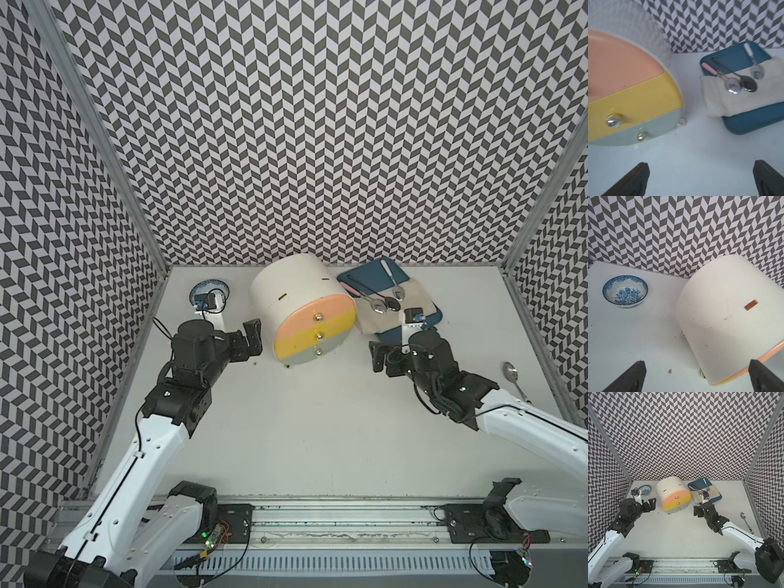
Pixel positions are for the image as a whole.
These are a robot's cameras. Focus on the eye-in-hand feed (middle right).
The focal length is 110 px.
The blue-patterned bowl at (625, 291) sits 37.8 centimeters from the gripper's fingertips.
